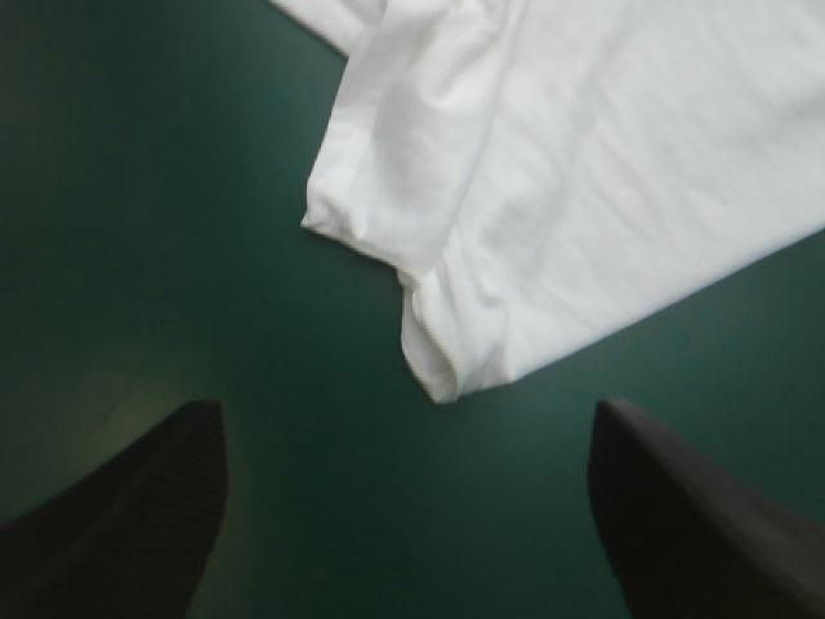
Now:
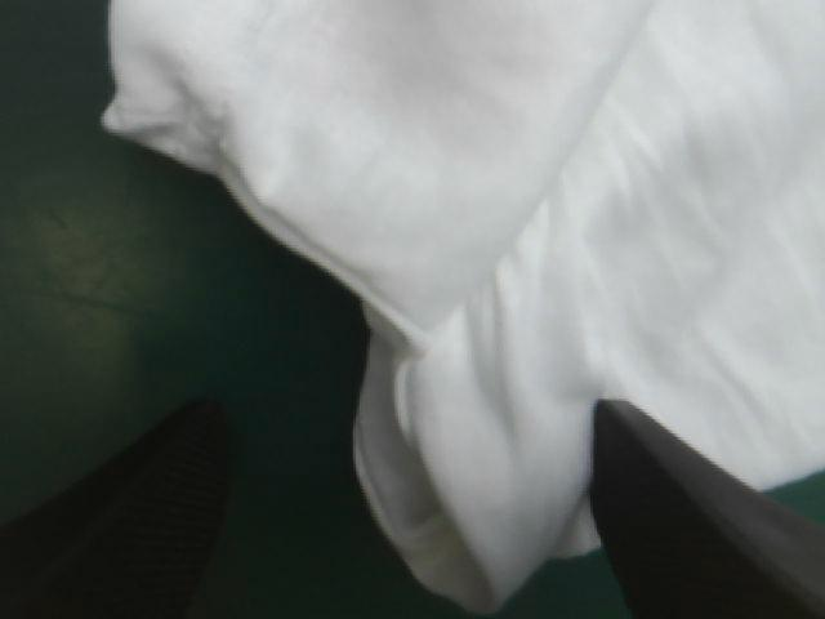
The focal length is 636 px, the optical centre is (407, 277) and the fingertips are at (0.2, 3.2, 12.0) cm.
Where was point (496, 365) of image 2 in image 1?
[450, 290]
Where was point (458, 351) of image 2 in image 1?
[435, 283]
